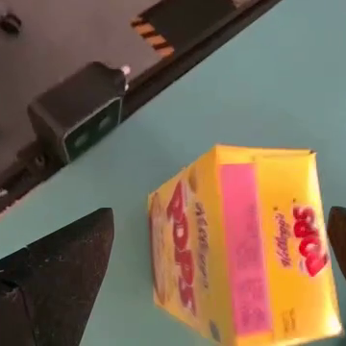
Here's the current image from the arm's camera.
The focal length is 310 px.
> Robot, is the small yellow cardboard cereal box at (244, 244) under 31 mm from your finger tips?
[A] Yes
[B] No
[A]
